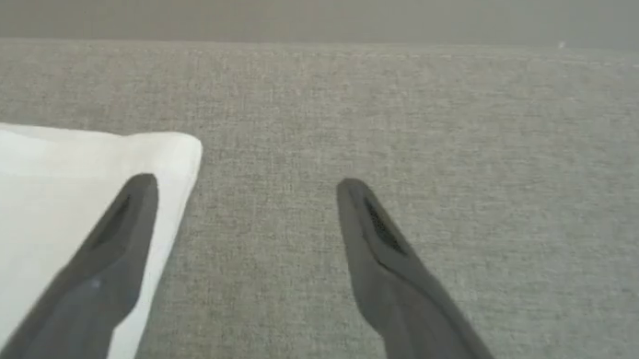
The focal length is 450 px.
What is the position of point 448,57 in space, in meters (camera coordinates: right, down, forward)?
(0.054, -0.052, 0.203)

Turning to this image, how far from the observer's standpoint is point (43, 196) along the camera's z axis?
0.136 meters

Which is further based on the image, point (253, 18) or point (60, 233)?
point (253, 18)

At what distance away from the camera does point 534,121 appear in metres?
0.189

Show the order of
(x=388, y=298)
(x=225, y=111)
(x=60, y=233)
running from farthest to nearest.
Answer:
1. (x=225, y=111)
2. (x=60, y=233)
3. (x=388, y=298)

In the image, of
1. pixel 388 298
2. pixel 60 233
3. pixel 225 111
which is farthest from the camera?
pixel 225 111

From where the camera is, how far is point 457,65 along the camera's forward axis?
201 mm

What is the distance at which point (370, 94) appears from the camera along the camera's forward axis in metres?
0.183

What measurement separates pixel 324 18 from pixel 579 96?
45.4 cm

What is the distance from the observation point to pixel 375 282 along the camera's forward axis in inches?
3.53

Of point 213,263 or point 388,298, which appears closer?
point 388,298

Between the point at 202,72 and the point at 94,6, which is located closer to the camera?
the point at 202,72

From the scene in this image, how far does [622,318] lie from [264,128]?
0.129m

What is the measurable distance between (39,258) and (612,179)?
19.9cm

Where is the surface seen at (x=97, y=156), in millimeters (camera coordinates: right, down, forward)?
(-77, -8, 146)

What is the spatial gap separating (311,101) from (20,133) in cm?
10.9

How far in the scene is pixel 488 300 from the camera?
15.3 centimetres

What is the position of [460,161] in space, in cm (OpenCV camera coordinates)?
(4.9, -0.7, 17.3)

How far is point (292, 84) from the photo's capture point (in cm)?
17.9

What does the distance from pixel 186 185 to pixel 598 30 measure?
2.258ft

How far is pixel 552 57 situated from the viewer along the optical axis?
0.211 m

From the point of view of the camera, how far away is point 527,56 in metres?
0.210

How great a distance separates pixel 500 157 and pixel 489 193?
17mm
